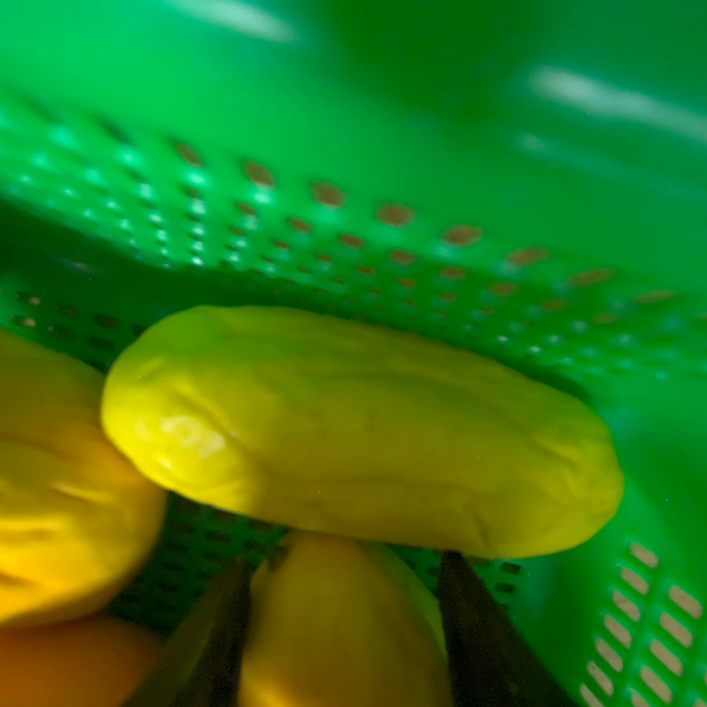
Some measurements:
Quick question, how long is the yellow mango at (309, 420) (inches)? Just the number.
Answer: 5
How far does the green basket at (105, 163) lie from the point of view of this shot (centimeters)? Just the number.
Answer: 6
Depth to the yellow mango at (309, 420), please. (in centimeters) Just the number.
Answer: 8
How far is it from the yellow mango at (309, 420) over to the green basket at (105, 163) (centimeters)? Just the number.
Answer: 5
